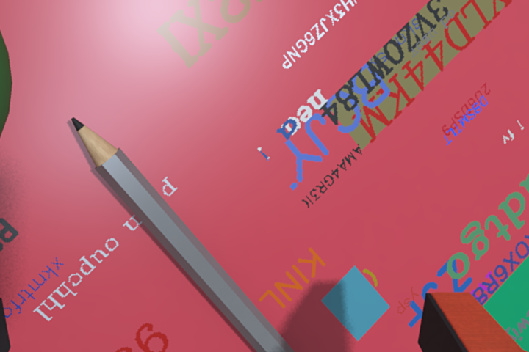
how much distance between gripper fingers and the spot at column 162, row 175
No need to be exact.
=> 4cm
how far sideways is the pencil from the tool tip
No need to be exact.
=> 1cm left
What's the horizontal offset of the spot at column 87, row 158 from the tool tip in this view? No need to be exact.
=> 3cm left
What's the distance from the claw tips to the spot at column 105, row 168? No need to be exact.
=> 5cm
